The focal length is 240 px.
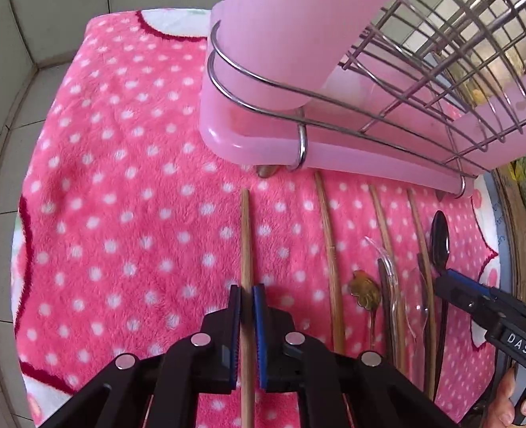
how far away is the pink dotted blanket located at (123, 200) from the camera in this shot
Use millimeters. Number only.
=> 119
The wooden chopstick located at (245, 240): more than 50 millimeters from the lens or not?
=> yes
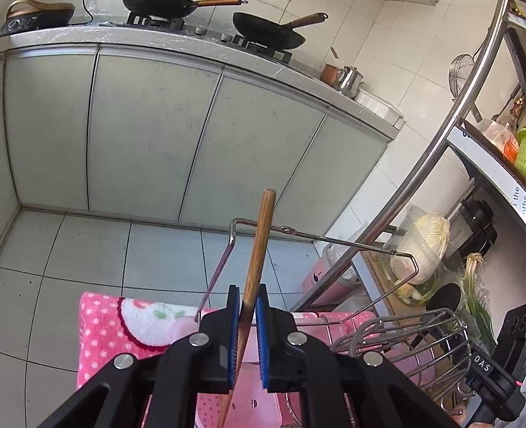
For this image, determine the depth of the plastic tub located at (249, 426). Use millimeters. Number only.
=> 113
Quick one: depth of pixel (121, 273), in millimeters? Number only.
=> 781
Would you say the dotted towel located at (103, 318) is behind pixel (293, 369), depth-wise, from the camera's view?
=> yes
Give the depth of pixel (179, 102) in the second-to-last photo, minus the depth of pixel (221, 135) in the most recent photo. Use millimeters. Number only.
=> -655
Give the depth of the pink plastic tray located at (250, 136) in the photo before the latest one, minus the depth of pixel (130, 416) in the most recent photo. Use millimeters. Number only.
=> 74
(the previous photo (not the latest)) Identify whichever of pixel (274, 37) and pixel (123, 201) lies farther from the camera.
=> pixel (123, 201)
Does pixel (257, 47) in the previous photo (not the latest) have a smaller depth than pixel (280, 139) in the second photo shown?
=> yes
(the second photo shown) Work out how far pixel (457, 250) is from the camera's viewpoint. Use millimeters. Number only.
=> 517
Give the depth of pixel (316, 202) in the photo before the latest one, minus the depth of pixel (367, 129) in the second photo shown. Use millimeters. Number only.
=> -755
